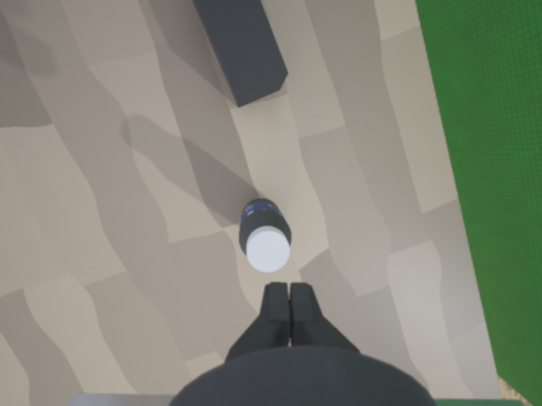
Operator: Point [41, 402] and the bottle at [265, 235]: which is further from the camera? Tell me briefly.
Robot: point [41, 402]
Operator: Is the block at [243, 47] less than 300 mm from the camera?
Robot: yep
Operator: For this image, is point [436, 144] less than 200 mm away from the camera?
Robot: nope
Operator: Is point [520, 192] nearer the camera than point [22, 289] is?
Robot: nope
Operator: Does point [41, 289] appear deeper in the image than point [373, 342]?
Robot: nope
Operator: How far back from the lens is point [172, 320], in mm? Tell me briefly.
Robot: 298 mm.
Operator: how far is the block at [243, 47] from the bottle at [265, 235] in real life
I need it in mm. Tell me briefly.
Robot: Best guess: 145 mm.
